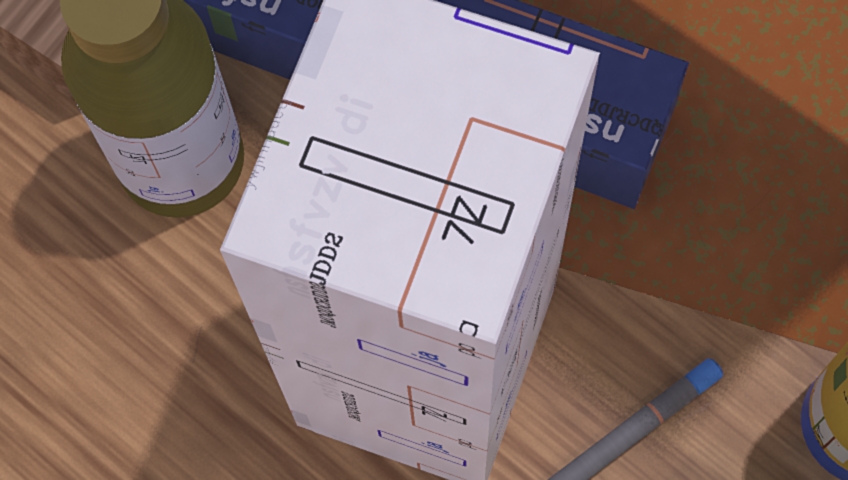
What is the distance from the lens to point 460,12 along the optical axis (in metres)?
0.412

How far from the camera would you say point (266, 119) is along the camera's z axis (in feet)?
2.038

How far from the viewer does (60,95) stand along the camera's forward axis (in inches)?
24.64

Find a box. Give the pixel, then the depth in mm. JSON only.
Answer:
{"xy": [411, 225], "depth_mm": 395}

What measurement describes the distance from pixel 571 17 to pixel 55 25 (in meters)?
0.189

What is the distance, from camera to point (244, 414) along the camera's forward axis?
58.6cm

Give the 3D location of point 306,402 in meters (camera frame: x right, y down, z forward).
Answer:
(-0.038, 0.052, 0.537)

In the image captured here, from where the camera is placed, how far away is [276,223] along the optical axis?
39.6 centimetres

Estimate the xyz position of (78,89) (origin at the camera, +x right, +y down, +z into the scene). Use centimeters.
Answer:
(-10.7, -4.7, 52.2)

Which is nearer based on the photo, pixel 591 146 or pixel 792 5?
pixel 591 146

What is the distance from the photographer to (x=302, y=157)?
1.315 ft

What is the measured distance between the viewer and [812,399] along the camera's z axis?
1.847ft

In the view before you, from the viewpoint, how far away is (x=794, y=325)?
592mm

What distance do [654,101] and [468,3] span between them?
0.242ft

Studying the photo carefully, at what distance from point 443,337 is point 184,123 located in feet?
0.566

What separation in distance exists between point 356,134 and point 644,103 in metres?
0.197

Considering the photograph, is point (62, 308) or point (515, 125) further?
point (62, 308)

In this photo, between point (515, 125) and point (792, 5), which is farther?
point (792, 5)
